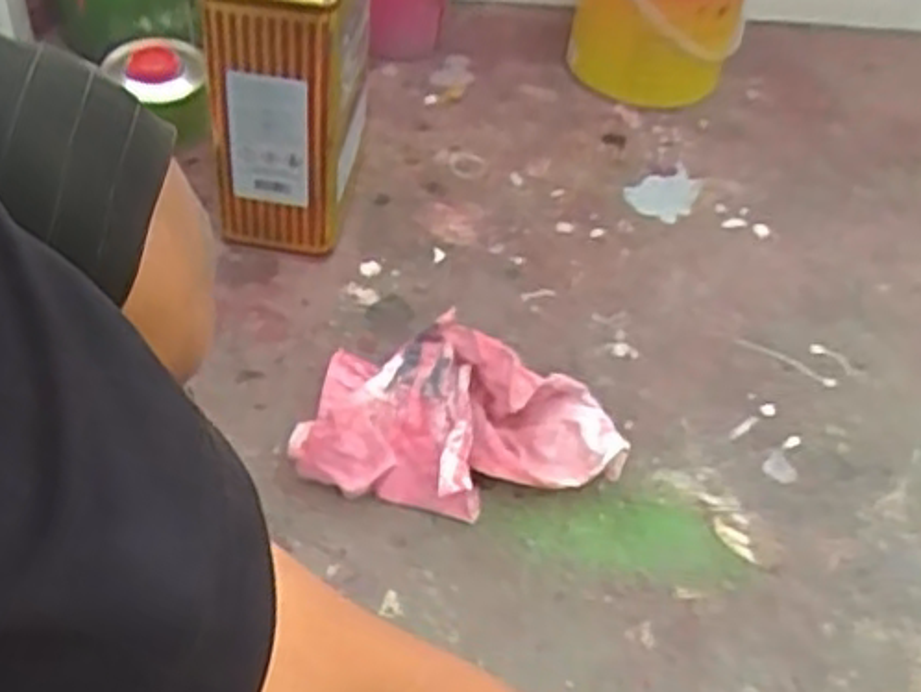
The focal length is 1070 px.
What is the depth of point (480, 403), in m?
0.732
